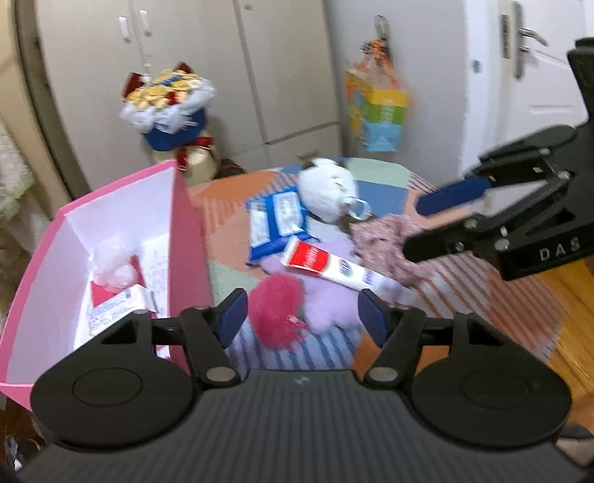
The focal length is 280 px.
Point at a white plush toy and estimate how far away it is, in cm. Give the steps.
Pixel: (329, 190)
Edges: (305, 206), (354, 179)
Span in the image = sqrt((354 - 305)^2 + (206 - 179)^2) = 56 px
True span: about 7.2 cm
Depth = focal length * true span / span in the image = 280 * 7.2 / 56 = 36.0 cm
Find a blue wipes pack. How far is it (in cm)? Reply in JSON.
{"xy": [277, 223], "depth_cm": 34.0}
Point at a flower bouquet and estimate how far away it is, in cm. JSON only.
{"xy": [171, 108], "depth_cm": 59.7}
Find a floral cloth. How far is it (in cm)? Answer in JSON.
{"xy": [386, 242], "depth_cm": 28.5}
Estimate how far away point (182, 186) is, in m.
0.327
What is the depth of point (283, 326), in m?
0.222
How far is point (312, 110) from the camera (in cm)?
107.6
